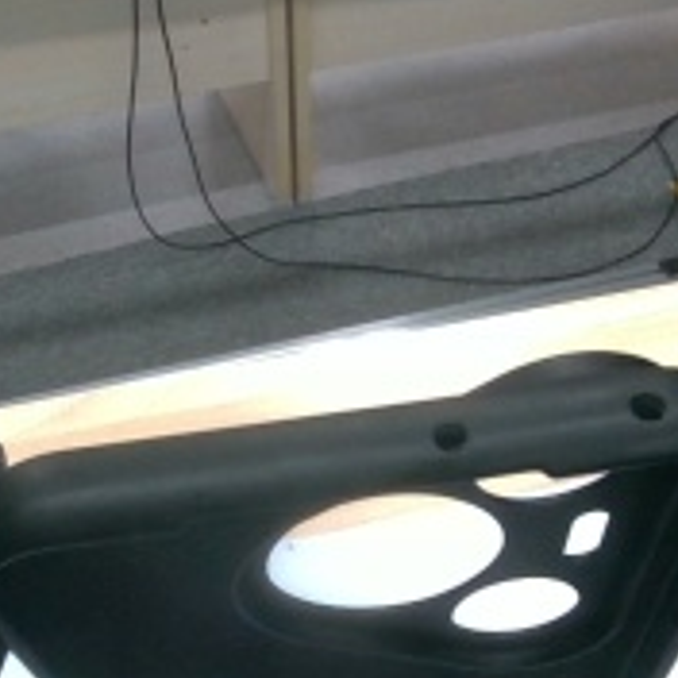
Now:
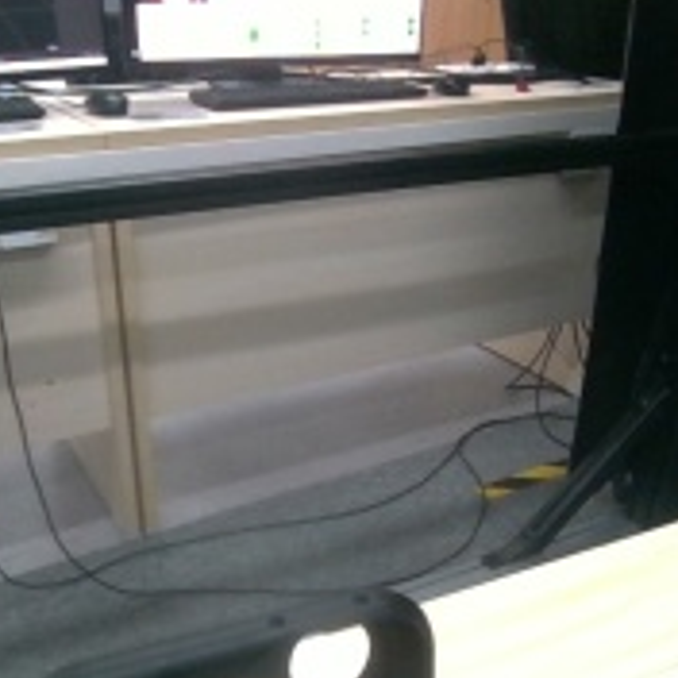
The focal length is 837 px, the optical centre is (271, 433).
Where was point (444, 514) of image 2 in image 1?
[627, 209]
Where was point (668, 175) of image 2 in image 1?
out of view
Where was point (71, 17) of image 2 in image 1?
out of view
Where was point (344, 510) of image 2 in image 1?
[514, 195]
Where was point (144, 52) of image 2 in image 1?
out of view
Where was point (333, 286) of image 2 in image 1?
out of view
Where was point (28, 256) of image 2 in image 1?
out of view
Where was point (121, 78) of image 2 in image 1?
out of view
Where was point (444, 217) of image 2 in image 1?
out of view
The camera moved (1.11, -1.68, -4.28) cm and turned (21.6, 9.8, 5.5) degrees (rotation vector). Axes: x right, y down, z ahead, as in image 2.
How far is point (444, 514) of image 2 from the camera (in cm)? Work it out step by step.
Same point in image 1: (627, 209)
Lens distortion: small
With the camera's turn undone = (627, 209) rotated by (-21.6, -9.8, -5.5) degrees = (452, 510)
Shift in x = 452 - 444 = 8 px, too small to triangulate
Estimated depth ≈ 175.1 cm
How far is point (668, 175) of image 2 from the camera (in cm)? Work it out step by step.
Same point in image 1: out of view, so can't triangulate
Estimated depth ≈ 127.9 cm
